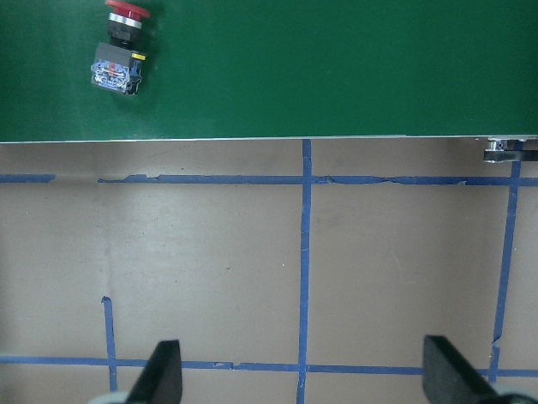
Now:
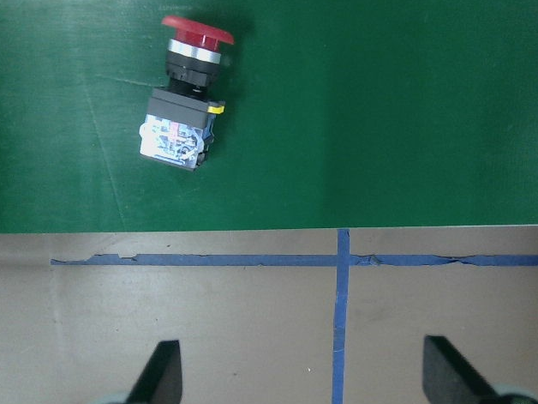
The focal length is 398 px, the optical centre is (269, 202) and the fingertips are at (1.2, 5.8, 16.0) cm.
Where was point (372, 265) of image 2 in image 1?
[328, 183]
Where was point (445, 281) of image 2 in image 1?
[381, 196]
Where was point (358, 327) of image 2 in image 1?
[319, 231]
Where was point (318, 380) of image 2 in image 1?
[289, 273]
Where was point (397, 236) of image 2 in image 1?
[345, 161]
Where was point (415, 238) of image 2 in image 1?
[358, 162]
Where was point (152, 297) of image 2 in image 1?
[170, 207]
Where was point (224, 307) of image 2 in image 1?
[222, 214]
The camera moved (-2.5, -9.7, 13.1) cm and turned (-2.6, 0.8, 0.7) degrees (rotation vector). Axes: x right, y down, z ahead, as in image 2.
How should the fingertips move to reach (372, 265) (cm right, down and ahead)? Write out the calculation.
Same point in image 1: (328, 183)
Lens distortion: small
Without the rotation = (328, 183) rotated by (2.6, -0.8, -0.7) degrees = (322, 164)
Parallax in y = 164 - 265 = -101 px
Pixels from centre = 164 - 202 = -38 px
Depth = (focal length × move down - pixels from centre × move ahead) / parallax = (398 × (-9.7) - (-38) × 13.1) / (-101) = (-3860.6 - (-497.8)) / (-101) = -3362.8 / (-101) = 33.3 cm
Right of the camera = (x - centre x) × depth / focal length = (372 - 269) × 33.3 / 398 = 8.6 cm
Down from the camera = (y - centre y) × depth / focal length = (265 - 202) × 33.3 / 398 = 5.3 cm
From the fingertips = (right, down, depth) - fingertips = (8.6, 5.3, 33.3) - (1.2, 5.8, 16.0) = (7.4, -0.5, 17.3) cm
Between the fingers? no
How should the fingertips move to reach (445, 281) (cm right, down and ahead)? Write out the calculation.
Same point in image 1: (381, 196)
Lens distortion: small
Without the rotation = (381, 196) rotated by (2.6, -0.8, -0.7) degrees = (375, 177)
Parallax in y = 177 - 281 = -104 px
Pixels from centre = 177 - 202 = -25 px
Depth = (focal length × move down - pixels from centre × move ahead) / parallax = (398 × (-9.7) - (-25) × 13.1) / (-104) = (-3860.6 - (-327.5)) / (-104) = -3533.1 / (-104) = 34.0 cm
Right of the camera = (x - centre x) × depth / focal length = (445 - 269) × 34.0 / 398 = 15.0 cm
Down from the camera = (y - centre y) × depth / focal length = (281 - 202) × 34.0 / 398 = 6.7 cm
From the fingertips = (right, down, depth) - fingertips = (15.0, 6.7, 34.0) - (1.2, 5.8, 16.0) = (13.8, 0.9, 18.0) cm
Between the fingers? no
